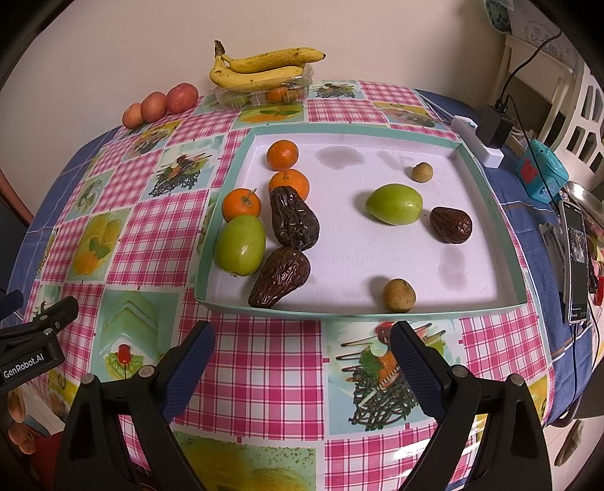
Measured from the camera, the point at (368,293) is 7.0 in away.
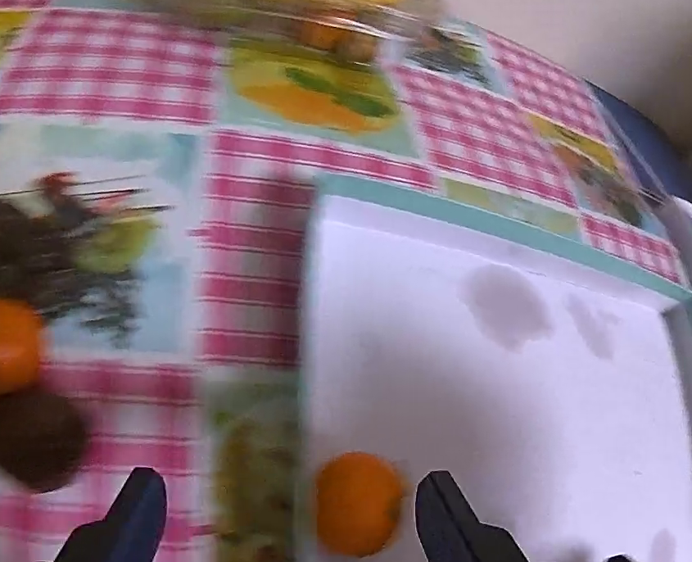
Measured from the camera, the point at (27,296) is 6.6 in away.
